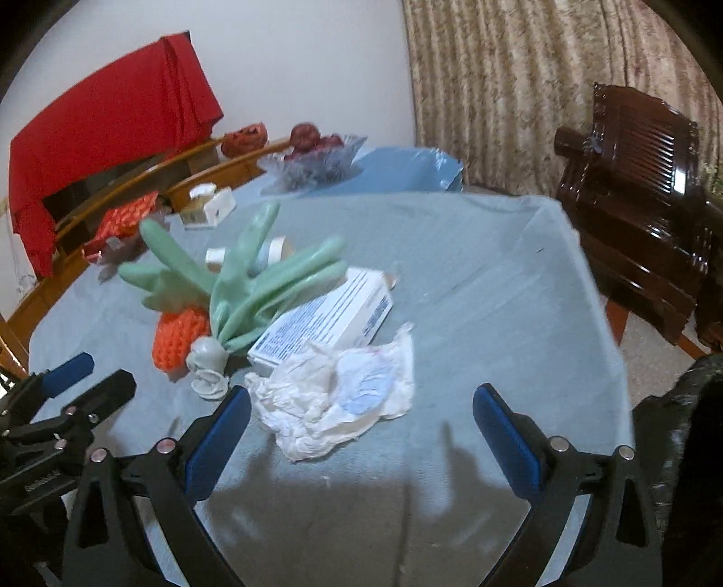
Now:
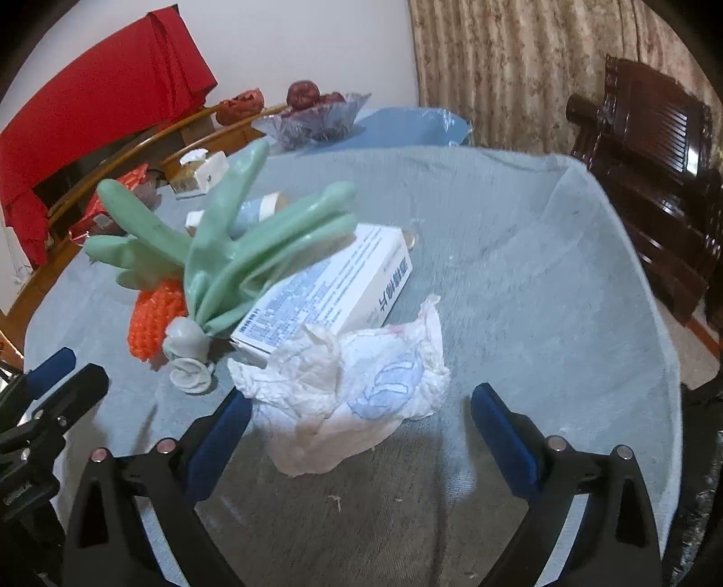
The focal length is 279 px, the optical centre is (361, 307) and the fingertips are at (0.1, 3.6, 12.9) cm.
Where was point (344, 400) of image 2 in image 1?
[335, 400]
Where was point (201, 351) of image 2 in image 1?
[220, 365]
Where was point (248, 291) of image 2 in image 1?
[261, 319]
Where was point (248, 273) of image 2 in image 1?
[262, 305]
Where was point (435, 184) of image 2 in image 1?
[417, 228]
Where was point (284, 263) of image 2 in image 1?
[290, 298]
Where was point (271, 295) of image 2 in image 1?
[280, 322]
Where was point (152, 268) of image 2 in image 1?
[178, 295]
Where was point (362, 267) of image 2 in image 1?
[350, 303]
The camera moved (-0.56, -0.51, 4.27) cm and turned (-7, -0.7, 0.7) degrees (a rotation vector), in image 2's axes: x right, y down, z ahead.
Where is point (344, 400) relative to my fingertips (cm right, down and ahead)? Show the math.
Same point in image 1: (335, 400)
Lens distortion: small
Corrected for the turn = (335, 400) rotated by (7, 0.7, -0.7) degrees = (340, 364)
Shift in y = 364 - 400 = -36 px
Pixels from centre = 364 - 307 = 57 px
Depth = (focal length * move down - pixels from centre * move ahead) / shift = (279 * (-0.51) - 57 * 4.27) / (-36) = (-142.29 - 243.39) / (-36) = -385.68 / (-36) = 10.7 cm
Right of the camera = (x - centre x) * depth / focal length = (344 - 361) * 10.7 / 279 = -0.7 cm
Down from the camera = (y - centre y) * depth / focal length = (400 - 307) * 10.7 / 279 = 3.6 cm
Offset = (right, down, depth) - fingertips = (-0.7, 3.6, 10.7) - (0.1, 3.6, 12.9) = (-0.8, 0.0, -2.2) cm
Would the fingertips close on that exact spot? yes
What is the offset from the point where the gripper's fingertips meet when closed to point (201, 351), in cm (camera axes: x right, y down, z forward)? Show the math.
Same point in image 1: (220, 365)
Lens distortion: too large to triangulate
Depth ~ 13.8 cm
Right of the camera ~ -9.1 cm
Down from the camera ~ 2.5 cm
Offset = (right, down, depth) - fingertips = (-9.1, 2.5, 13.8) - (0.1, 3.6, 12.9) = (-9.2, -1.1, 0.9) cm
Would the fingertips close on that exact spot? no
